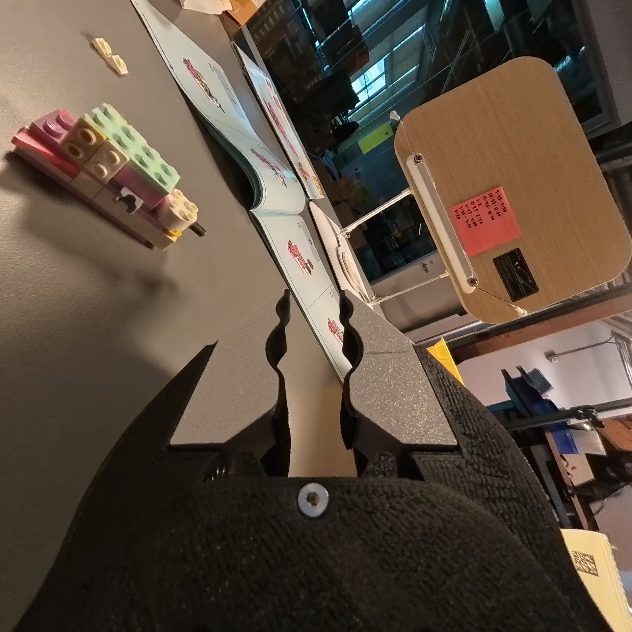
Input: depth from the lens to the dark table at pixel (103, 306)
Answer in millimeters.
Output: 103 millimeters or so.
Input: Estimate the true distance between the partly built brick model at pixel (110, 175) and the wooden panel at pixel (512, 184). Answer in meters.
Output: It's about 0.475 meters.
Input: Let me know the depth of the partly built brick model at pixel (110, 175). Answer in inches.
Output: 4.0 inches, roughly.
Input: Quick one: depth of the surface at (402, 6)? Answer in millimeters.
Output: 4173 millimeters from the camera.
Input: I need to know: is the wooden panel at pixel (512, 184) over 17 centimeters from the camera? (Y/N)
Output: Y.
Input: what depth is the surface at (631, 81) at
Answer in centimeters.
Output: That's 183.7 centimeters.
